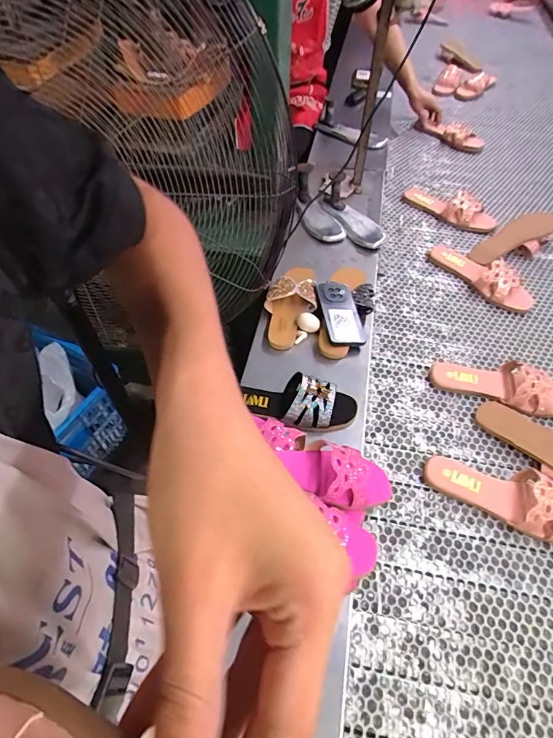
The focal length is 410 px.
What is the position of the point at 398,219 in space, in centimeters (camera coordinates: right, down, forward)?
(34.8, -42.7, 117.9)

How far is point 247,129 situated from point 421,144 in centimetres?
61.1

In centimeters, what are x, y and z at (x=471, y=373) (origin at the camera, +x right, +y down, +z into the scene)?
(39.0, 0.9, 82.6)

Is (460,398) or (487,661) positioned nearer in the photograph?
(487,661)

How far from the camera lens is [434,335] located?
894 mm

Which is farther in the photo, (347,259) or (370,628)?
(347,259)

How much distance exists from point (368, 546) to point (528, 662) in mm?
249

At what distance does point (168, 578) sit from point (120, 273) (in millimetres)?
217

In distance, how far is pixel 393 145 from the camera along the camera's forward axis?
1544 millimetres

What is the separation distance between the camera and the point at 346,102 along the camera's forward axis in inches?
67.90

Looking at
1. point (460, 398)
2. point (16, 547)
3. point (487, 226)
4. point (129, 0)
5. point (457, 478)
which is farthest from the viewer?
point (487, 226)

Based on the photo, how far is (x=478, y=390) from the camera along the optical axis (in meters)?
0.798

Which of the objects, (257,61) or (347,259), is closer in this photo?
(347,259)

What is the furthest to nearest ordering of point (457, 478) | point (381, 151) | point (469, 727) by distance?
point (381, 151) > point (457, 478) > point (469, 727)

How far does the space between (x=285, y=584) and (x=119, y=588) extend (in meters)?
0.246

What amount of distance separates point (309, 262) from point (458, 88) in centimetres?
113.9

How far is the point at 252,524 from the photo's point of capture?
0.468ft

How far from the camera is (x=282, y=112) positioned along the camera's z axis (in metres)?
1.183

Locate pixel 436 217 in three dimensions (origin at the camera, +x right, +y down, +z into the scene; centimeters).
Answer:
(44.2, -41.9, 114.3)

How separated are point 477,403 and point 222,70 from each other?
3.812 ft

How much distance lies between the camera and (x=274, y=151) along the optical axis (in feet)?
4.224

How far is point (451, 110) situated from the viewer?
1.716m

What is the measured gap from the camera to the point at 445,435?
75.1 centimetres
